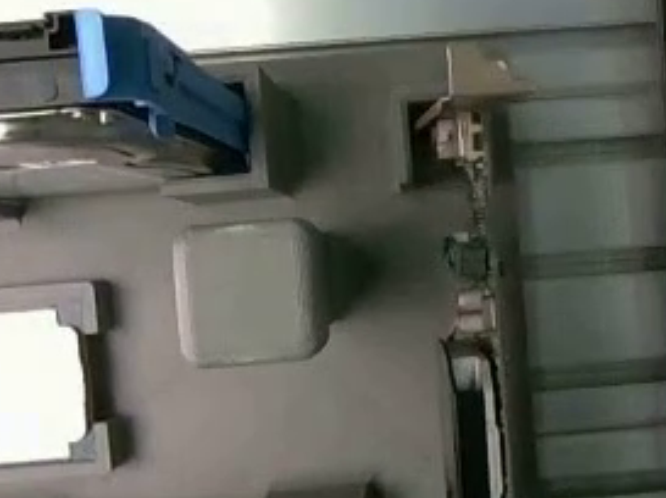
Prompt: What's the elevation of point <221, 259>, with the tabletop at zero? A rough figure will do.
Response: 6 inches

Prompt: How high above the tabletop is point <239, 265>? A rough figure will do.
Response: 6 inches

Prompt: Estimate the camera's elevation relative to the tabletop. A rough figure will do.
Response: 13 inches

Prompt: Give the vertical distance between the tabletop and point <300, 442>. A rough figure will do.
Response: 0 inches

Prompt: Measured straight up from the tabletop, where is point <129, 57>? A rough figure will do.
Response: 6 inches

